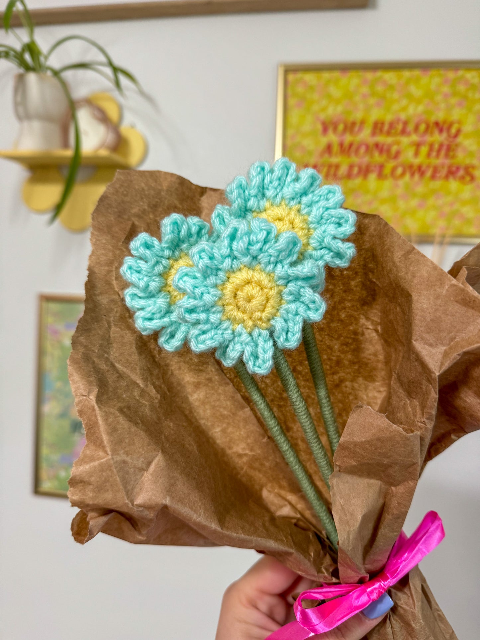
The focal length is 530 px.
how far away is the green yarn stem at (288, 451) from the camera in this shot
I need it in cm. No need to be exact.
35 cm

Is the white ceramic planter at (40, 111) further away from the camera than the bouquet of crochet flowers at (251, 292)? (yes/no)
yes

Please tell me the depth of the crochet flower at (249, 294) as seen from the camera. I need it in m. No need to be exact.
0.30 m

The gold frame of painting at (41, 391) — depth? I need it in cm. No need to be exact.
84 cm

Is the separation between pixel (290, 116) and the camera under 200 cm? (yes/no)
yes

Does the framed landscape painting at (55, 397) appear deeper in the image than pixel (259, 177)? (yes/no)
yes

